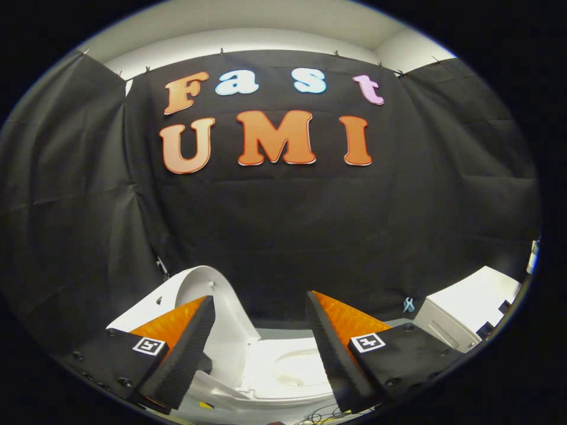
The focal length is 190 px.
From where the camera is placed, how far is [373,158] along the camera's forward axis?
1.026 meters

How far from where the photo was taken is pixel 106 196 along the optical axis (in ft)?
2.311

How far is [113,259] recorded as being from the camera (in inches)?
27.44

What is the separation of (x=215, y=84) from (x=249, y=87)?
0.223 meters

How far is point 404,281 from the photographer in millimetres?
1087

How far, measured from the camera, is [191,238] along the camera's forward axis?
1.019 m

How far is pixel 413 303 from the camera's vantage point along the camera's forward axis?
3.616ft

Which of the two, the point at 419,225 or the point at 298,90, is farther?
the point at 419,225

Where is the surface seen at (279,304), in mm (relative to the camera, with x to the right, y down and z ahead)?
(-10, 672, 1103)

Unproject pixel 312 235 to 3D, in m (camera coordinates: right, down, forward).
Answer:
(0.158, 0.144, 1.039)

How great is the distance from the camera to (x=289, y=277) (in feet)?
3.510

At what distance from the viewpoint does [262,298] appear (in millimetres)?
1092

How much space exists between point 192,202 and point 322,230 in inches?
29.12

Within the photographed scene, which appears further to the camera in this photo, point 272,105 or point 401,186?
point 401,186

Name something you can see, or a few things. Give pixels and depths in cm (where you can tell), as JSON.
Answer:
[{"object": "white toilet", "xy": [256, 383]}, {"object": "black cloth wall", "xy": [291, 236], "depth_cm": 103.3}, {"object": "small pale clip", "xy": [408, 304], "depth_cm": 107.4}]

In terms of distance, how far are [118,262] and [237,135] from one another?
1033mm

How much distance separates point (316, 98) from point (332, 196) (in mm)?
695
